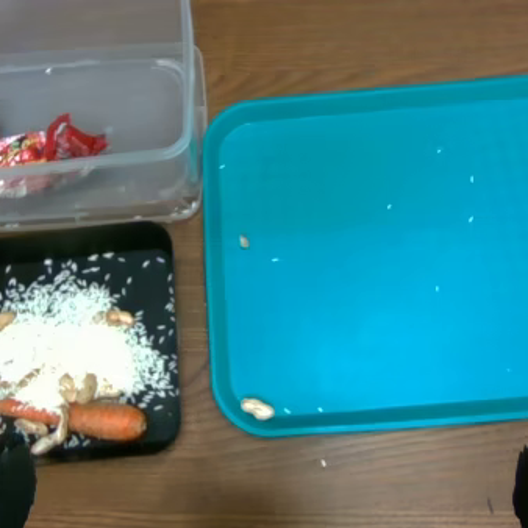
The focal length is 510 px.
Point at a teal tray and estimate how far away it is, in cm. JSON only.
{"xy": [467, 283], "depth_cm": 43.2}
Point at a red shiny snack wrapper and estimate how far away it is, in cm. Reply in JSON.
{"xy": [27, 149], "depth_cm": 46.5}
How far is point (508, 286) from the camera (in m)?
0.430
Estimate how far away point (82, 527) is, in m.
0.397
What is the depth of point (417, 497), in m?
0.391
